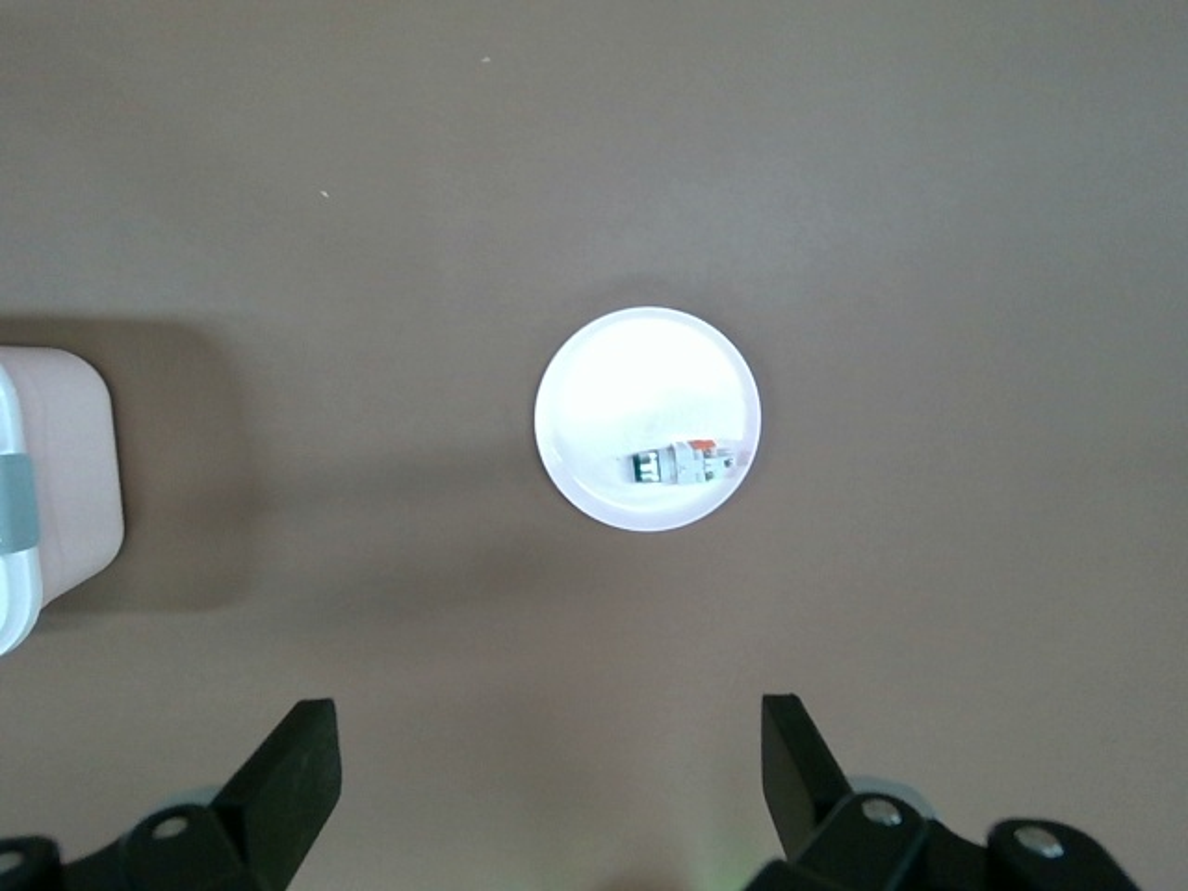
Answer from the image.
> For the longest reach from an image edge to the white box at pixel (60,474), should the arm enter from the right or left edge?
right
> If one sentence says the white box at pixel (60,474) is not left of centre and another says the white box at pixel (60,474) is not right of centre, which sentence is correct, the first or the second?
the second
